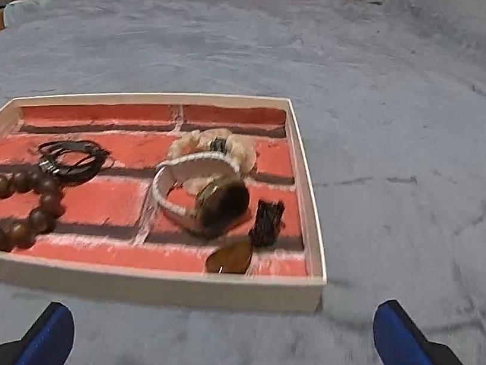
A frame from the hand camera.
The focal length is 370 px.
Give the depth of the watch relative to the camera. Answer: Approximately 9.9 in.
What would you say the width of the watch is? Answer: About 2.5 in.
Please estimate how far the watch at (221, 204) lies from the jewelry tray at (112, 244). Answer: Around 3.4 in, point to point.
